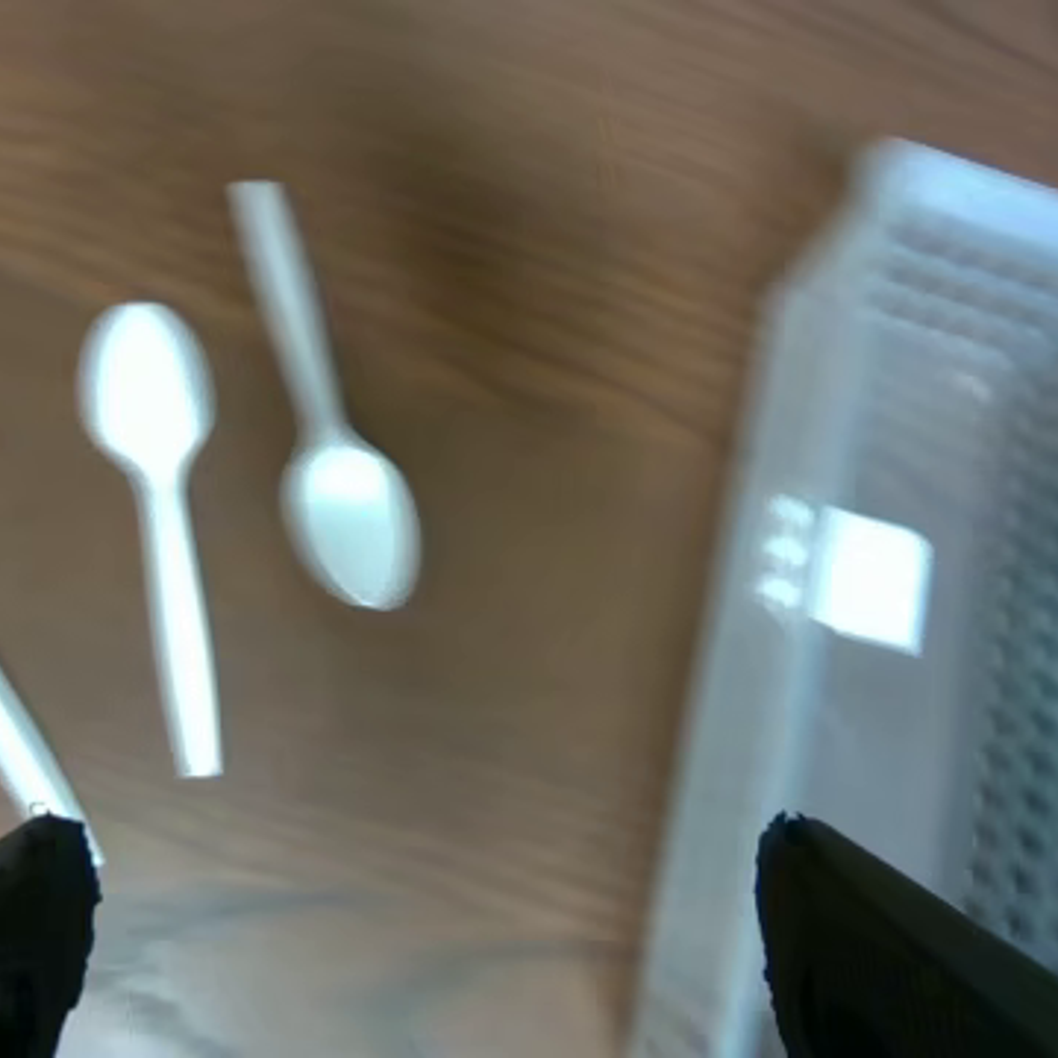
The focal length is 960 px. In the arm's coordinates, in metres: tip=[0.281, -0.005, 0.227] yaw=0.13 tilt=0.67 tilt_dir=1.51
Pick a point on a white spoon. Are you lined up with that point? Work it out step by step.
White spoon: at (354, 524)
Going straight down, the gripper lands at: (305, 767)
Offset right in the image ≈ 0.013 m
Offset up in the image ≈ 0.083 m
Image right, in the arm's axes = (cos(yaw), sin(yaw)) = (cos(0.13), sin(0.13)) = (0.992, 0.130)
Image up, in the arm's axes = (-sin(yaw), cos(yaw)) = (-0.130, 0.992)
Move = offset right × image right + offset up × image up = 0.013 × (0.992, 0.130) + 0.083 × (-0.130, 0.992) = (0.002, 0.084) m
New position = tip + move = (0.281, -0.005) + (0.002, 0.084) = (0.283, 0.079) m
Length of the move = √(0.002² + 0.084²) = 0.084 m
Lined up (within 0.02 m)? 0.084 ≥ 0.02, so no
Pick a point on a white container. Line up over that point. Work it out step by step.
White container: at (959, 686)
Going straight down, the gripper lands at: (305, 767)
Offset right in the image ≈ 0.246 m
Offset up in the image ≈ 0.031 m
Image right, in the arm's axes = (cos(yaw), sin(yaw)) = (cos(0.13), sin(0.13)) = (0.992, 0.130)
Image up, in the arm's axes = (-sin(yaw), cos(yaw)) = (-0.130, 0.992)
Move = offset right × image right + offset up × image up = 0.246 × (0.992, 0.130) + 0.031 × (-0.130, 0.992) = (0.240, 0.063) m
New position = tip + move = (0.281, -0.005) + (0.240, 0.063) = (0.521, 0.058) m
Length of the move = √(0.240² + 0.063²) = 0.248 m
Lined up before the move (within 0.02 m)? 0.248 ≥ 0.02, so no
